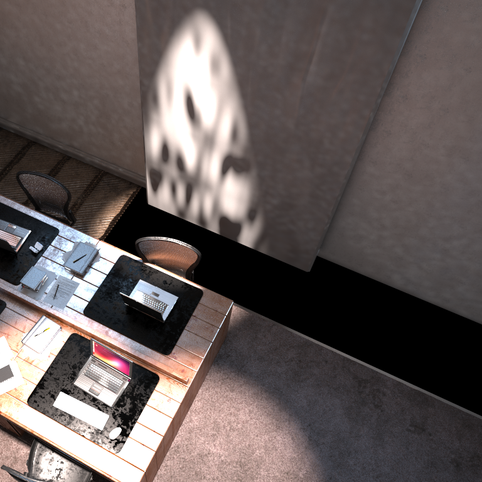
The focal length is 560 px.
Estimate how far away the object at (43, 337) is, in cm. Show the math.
Edge pixels: (56, 323), (28, 356)
True size ≈ 35.9 cm
Apparent size = √((56 - 28)² + (356 - 323)²) = 43 px
Depth = focal length · true size / apparent size = 560 · 35.9 / 43 = 467.5 cm
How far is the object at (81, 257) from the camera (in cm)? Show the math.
Edge pixels: (90, 243), (73, 272)
True size ≈ 30.6 cm
Apparent size = √((90 - 73)² + (272 - 243)²) = 34 px
Depth = focal length · true size / apparent size = 560 · 30.6 / 34 = 504.0 cm
